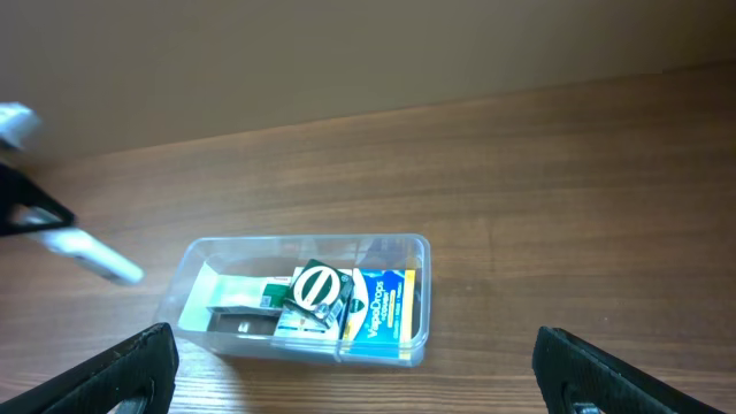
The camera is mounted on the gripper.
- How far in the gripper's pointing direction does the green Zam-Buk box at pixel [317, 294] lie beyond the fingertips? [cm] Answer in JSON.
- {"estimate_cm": 27.9}
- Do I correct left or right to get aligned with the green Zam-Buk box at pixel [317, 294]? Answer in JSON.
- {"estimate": "left"}
